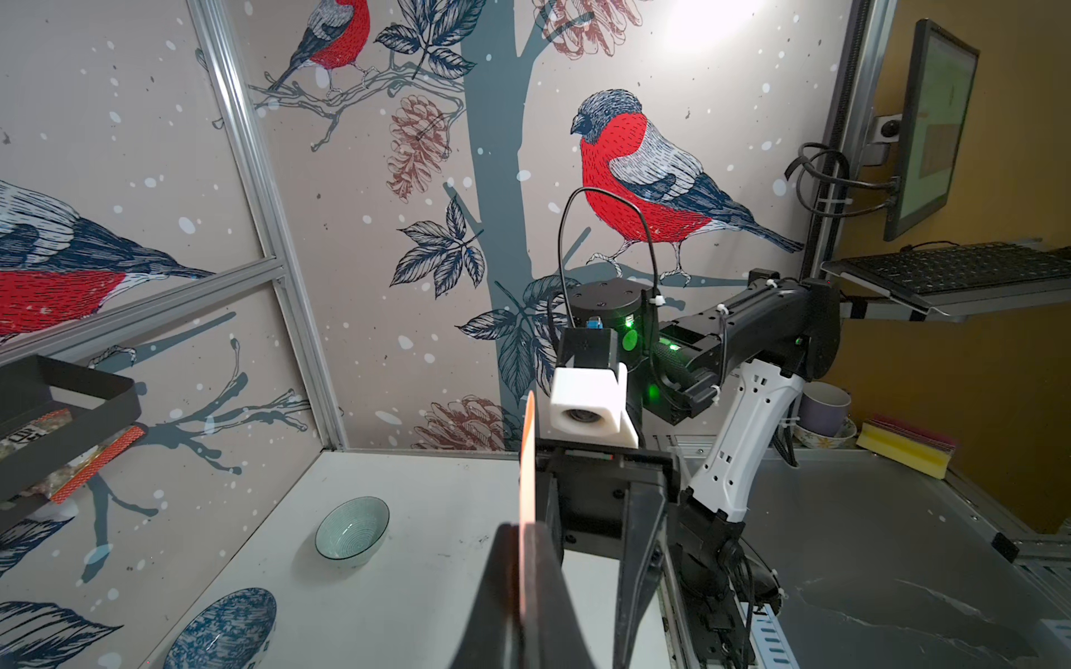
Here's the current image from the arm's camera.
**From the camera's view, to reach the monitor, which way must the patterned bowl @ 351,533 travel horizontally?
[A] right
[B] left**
A

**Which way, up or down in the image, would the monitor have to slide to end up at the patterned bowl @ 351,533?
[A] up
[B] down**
B

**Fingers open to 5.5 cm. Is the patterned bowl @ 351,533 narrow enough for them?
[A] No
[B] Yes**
A

